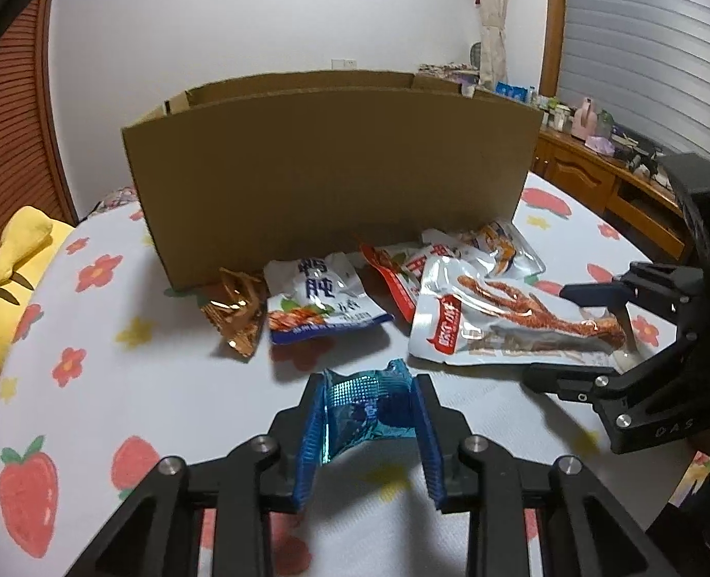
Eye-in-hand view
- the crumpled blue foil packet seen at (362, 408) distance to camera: 107 mm
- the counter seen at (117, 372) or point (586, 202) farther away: point (586, 202)
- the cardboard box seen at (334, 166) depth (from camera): 186 mm
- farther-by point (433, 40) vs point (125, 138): 1578 mm
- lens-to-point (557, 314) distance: 177 mm
